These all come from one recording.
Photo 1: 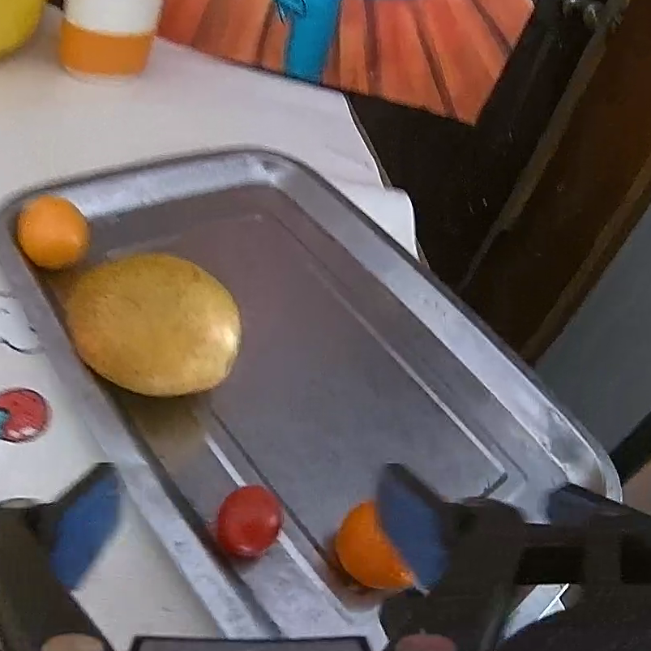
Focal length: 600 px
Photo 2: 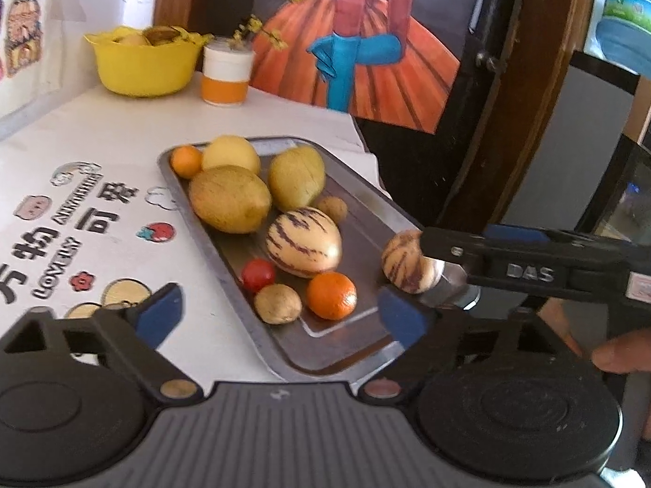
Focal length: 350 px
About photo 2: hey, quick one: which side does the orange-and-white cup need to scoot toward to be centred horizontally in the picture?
Right.
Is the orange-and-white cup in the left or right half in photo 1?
Left.
